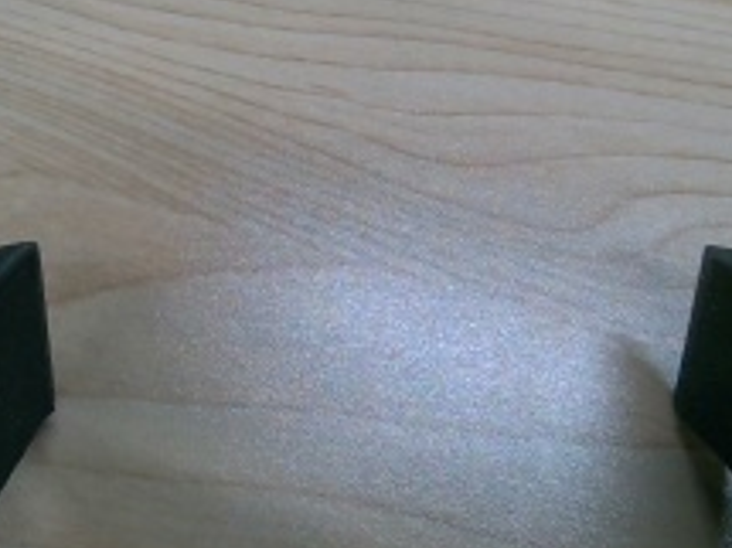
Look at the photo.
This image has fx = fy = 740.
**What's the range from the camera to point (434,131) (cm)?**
12.2 centimetres

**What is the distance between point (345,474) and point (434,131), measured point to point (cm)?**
5.7 centimetres

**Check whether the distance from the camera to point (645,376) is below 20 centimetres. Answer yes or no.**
Yes

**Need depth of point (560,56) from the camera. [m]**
0.131 metres

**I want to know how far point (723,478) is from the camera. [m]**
0.103 metres

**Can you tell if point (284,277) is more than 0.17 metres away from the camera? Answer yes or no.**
No

